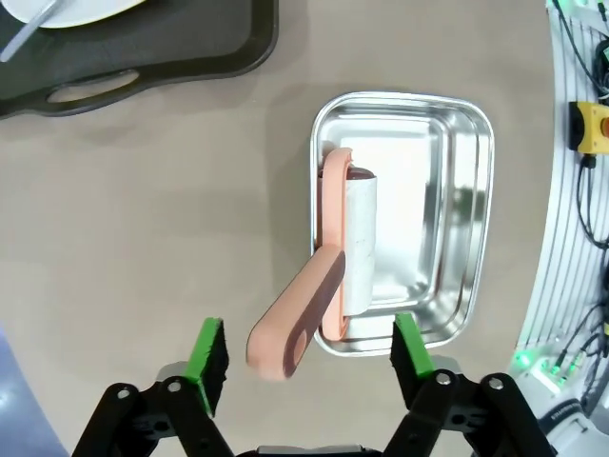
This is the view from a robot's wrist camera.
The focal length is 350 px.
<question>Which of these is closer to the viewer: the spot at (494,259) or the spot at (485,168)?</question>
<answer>spot at (485,168)</answer>
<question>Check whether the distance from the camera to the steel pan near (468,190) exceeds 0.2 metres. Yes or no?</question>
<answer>Yes</answer>
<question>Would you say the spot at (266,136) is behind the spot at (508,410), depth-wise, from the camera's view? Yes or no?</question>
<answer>Yes</answer>
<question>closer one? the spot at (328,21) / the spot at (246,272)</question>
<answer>spot at (328,21)</answer>
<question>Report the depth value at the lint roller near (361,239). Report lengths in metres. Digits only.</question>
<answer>0.227</answer>
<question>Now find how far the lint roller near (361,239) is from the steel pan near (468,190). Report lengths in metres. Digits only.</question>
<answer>0.094</answer>
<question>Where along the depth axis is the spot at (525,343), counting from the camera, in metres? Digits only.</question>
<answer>0.524</answer>
